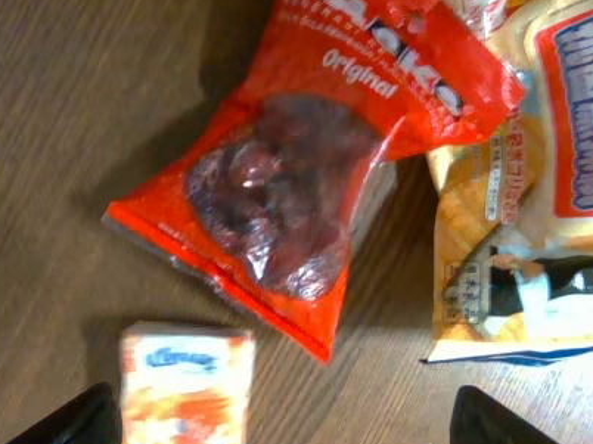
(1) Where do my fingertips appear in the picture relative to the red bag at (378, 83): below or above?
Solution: below
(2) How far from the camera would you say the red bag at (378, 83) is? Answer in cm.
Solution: approx. 19.0 cm
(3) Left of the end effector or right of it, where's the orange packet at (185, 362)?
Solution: left
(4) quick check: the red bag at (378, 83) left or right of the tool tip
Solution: right
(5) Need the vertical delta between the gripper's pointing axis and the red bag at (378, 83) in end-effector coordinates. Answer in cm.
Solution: up by 4.7 cm
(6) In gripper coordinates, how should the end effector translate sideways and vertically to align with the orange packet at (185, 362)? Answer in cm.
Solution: left by 4.1 cm and down by 6.0 cm
